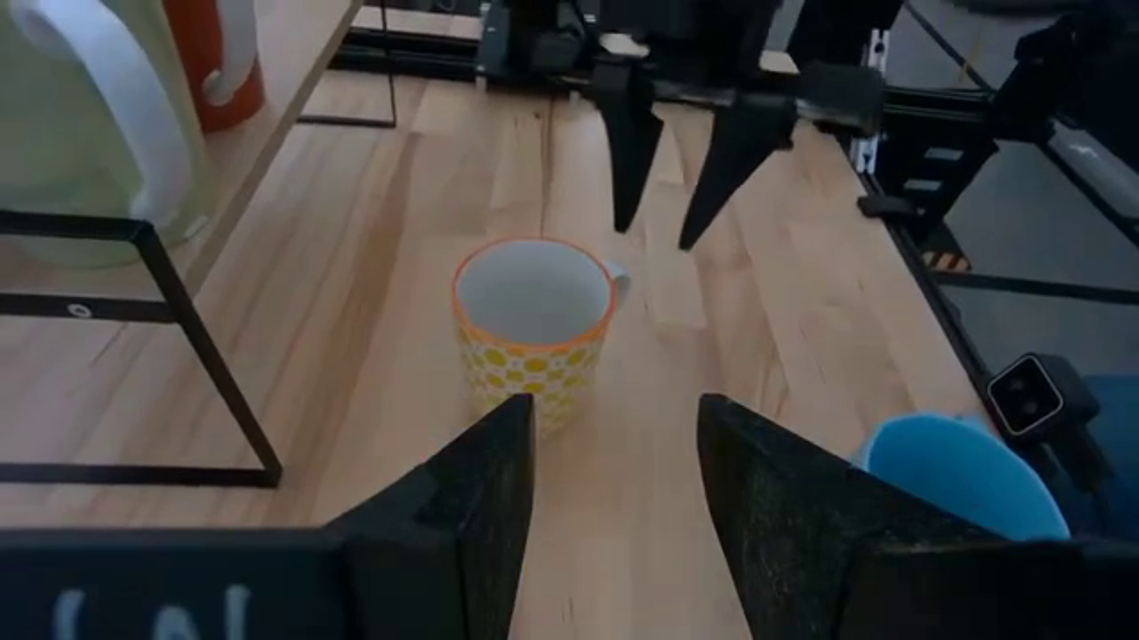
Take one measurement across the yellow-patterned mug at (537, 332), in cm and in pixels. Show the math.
Physical size ~ 8.3 cm
Opposite edges: (453, 300), (597, 355)
Size in the image = sqrt((597 - 453)**2 + (355 - 300)**2) = 154 px
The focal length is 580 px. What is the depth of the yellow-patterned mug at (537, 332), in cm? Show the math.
Distance = focal length * physical size / size in the image = 580 * 8.3 / 154 = 31.3 cm
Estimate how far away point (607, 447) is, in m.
0.366
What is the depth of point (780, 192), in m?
0.578
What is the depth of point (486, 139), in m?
0.586
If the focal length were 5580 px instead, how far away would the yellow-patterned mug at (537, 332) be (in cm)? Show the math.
Distance = focal length * physical size / size in the image = 5580 * 8.3 / 154 = 300.7 cm
